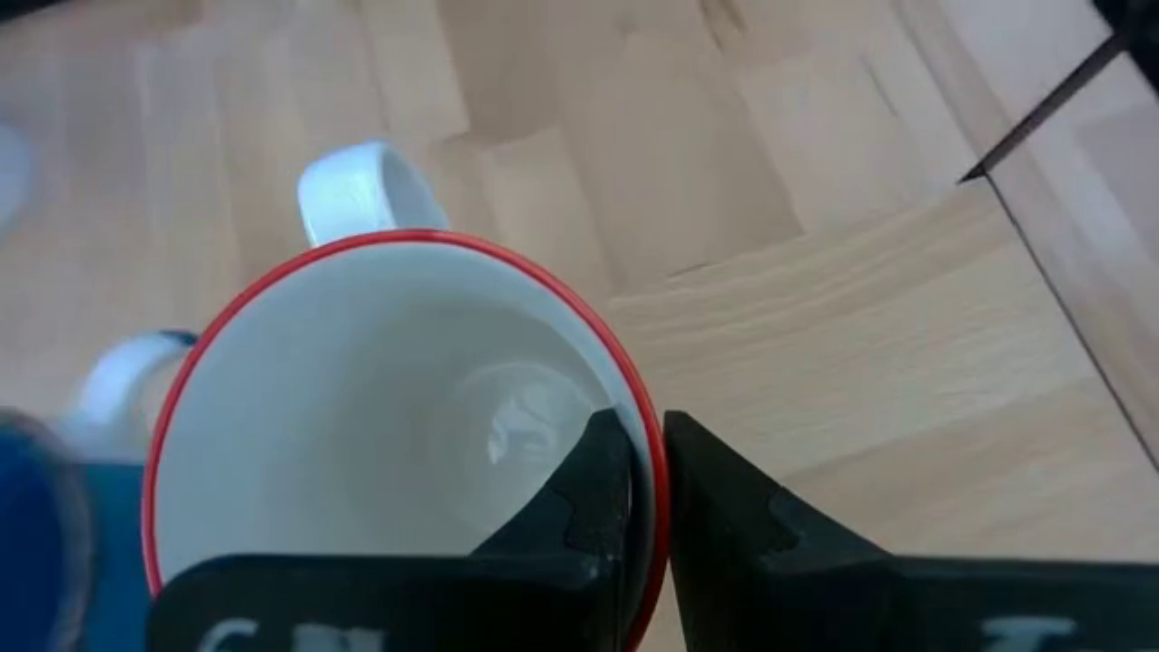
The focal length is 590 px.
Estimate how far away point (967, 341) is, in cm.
21.3
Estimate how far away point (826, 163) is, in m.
0.293
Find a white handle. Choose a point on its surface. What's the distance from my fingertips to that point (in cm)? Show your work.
Where the fingertips would meet: pixel (639, 435), depth ≈ 11.0 cm
White handle: pixel (364, 192), depth ≈ 11.2 cm
Forward = object depth − fingertip depth = 11.2 − 11.0 = 0.2 cm
Right of the fingertips ≈ -5.2 cm
Down from the fingertips ≈ -4.6 cm
Total distance = √(forward² + right² + down²) = √(0.2² + (-5.2)² + (-4.6)²) = 6.9 cm
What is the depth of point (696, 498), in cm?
7.6
